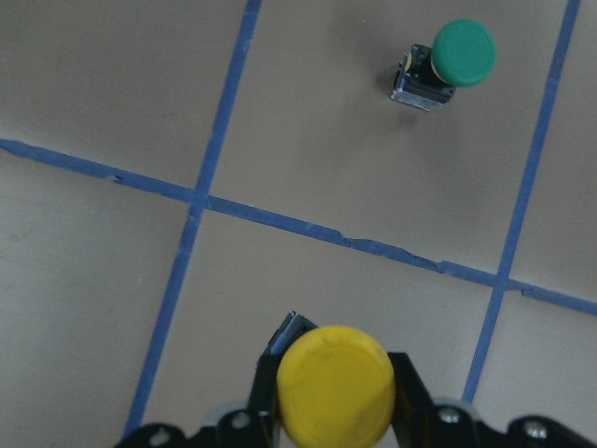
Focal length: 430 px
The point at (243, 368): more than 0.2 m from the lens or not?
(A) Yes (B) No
A
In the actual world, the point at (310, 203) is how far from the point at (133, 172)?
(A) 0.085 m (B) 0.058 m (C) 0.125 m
C
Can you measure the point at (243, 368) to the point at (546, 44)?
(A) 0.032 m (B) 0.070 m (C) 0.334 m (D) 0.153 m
C
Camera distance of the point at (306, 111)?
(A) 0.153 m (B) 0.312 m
B
